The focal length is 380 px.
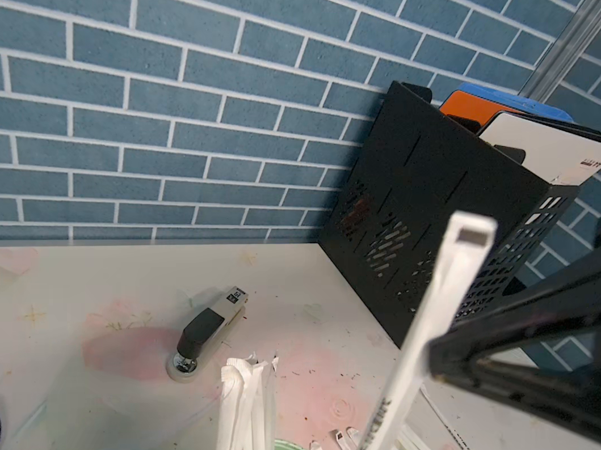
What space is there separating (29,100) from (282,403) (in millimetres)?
431

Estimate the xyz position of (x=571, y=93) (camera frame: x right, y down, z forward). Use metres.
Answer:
(0.453, -0.201, 0.787)

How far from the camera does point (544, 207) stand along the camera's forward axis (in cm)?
50.8

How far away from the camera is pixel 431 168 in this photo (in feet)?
1.84

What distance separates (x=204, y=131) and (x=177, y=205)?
0.379 ft

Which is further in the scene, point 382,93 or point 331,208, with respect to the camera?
point 331,208

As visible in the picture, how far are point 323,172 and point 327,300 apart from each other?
211 mm

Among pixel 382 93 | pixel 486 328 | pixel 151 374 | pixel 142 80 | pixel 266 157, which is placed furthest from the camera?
pixel 382 93

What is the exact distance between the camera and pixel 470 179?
522 mm

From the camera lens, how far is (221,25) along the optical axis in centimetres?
47.0

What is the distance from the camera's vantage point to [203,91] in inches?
19.71

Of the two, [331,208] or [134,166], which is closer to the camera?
[134,166]

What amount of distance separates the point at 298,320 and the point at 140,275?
23.2cm

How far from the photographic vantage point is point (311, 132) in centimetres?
62.9

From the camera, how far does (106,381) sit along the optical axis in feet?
1.18

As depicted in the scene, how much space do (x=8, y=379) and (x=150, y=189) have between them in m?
0.30

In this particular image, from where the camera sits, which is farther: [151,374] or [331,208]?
[331,208]

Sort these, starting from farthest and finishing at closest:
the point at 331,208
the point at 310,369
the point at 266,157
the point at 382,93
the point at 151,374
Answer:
the point at 331,208 > the point at 382,93 > the point at 266,157 > the point at 310,369 > the point at 151,374

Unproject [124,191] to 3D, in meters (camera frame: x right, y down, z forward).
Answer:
(-0.251, -0.043, 0.517)

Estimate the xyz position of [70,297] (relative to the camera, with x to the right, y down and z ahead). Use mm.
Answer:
(-279, 81, 417)

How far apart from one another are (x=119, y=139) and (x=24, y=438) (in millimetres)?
338

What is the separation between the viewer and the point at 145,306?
1.490ft

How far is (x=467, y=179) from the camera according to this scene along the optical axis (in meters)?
0.53
